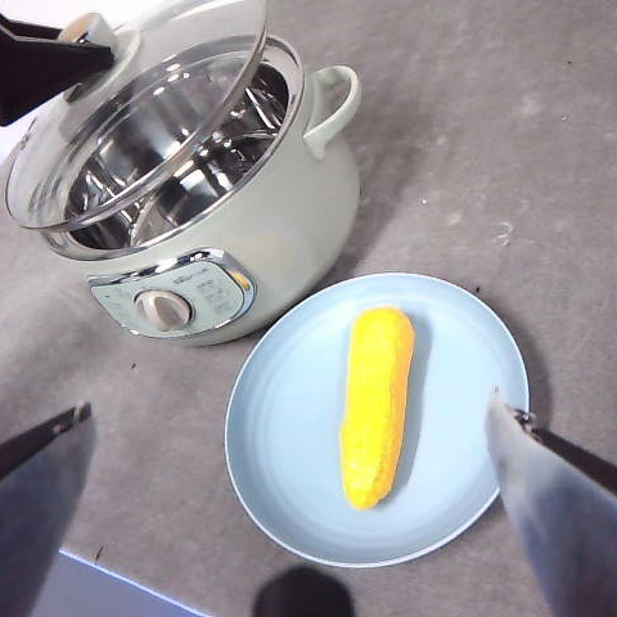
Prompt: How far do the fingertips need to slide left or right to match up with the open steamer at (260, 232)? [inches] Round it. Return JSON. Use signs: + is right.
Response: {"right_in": -1}

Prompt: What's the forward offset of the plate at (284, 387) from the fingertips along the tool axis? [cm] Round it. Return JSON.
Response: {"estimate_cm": 26}

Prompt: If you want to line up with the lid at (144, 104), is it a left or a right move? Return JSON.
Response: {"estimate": "left"}

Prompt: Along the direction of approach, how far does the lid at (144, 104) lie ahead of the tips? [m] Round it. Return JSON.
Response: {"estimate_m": 0.42}

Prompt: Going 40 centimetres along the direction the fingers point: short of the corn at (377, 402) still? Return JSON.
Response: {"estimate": false}

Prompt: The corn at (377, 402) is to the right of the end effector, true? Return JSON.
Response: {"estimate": true}

